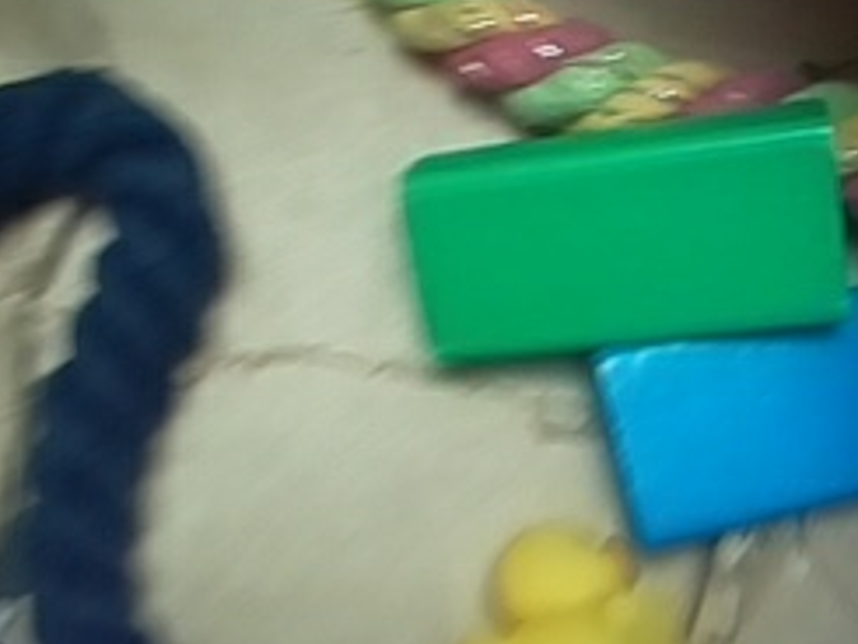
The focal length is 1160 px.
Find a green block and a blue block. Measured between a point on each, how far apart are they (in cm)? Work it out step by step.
Green block: pixel (688, 229), depth ≈ 17.1 cm
Blue block: pixel (737, 432), depth ≈ 17.3 cm
Difference in the image plane ≈ 3.1 cm
Depth difference = 17.3 − 17.1 = 0.2 cm
Total distance = √(difference in the image plane² + depth difference²) = √(3.1² + 0.2²) = 3.1 cm
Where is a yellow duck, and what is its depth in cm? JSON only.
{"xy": [611, 642], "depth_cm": 17.1}
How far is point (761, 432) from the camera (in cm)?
17.3
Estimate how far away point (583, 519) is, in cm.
18.5
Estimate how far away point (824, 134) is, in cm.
16.7
